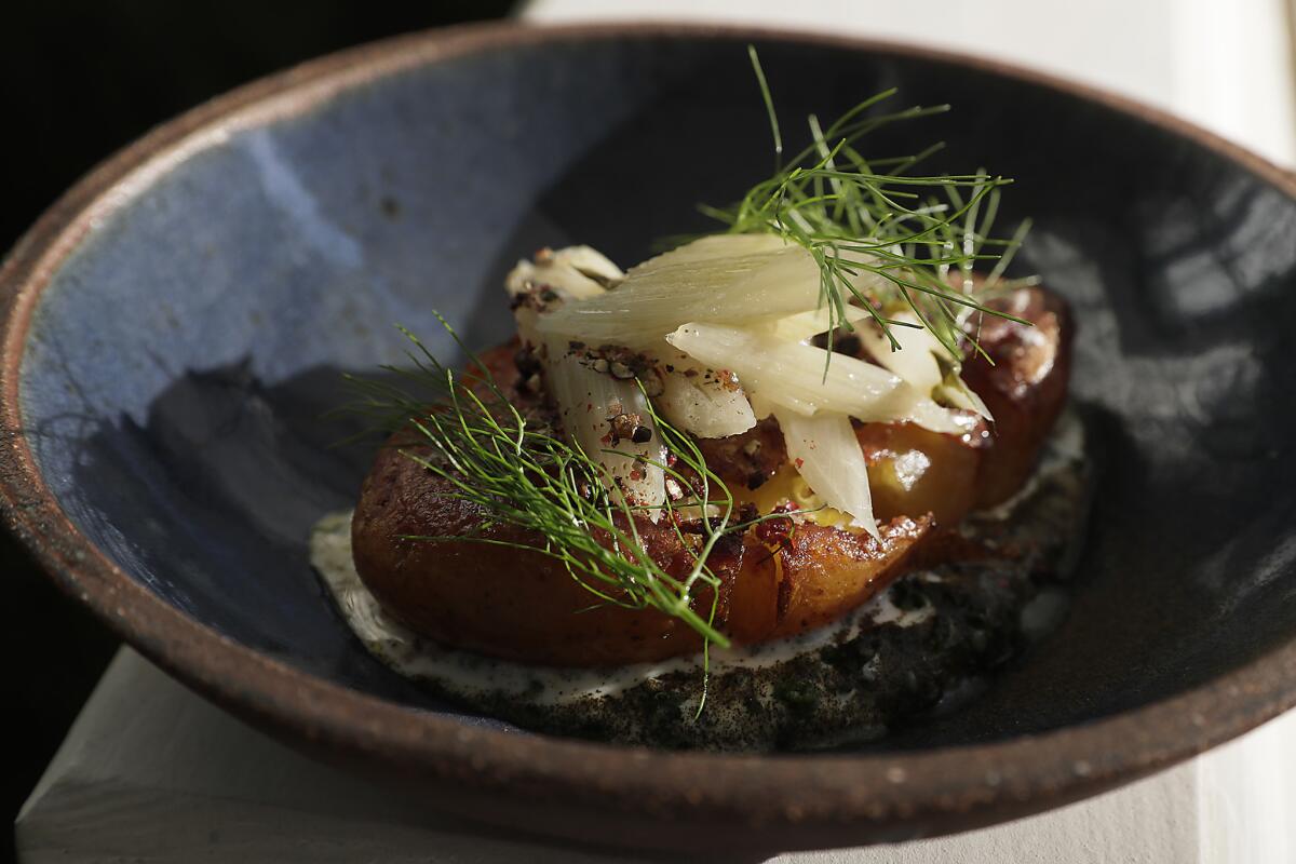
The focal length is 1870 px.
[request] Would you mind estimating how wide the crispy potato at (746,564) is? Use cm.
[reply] Somewhere near 5.6 cm.
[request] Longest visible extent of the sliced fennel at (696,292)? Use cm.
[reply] It's about 5.0 cm long.
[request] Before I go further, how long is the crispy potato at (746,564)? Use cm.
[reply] Roughly 10.0 cm.
